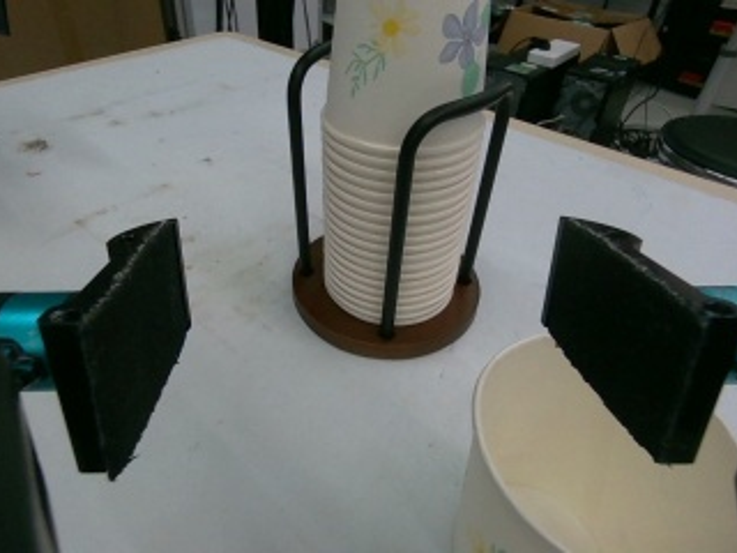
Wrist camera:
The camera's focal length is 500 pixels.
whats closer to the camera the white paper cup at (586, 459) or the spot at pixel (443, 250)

the white paper cup at (586, 459)

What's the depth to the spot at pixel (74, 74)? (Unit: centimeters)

about 55.5 cm

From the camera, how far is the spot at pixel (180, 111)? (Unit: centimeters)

about 48.5 cm

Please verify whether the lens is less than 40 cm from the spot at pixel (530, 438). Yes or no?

yes

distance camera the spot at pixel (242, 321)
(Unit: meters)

about 0.270 m

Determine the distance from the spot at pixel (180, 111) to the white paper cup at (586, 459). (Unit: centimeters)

about 46.2 cm

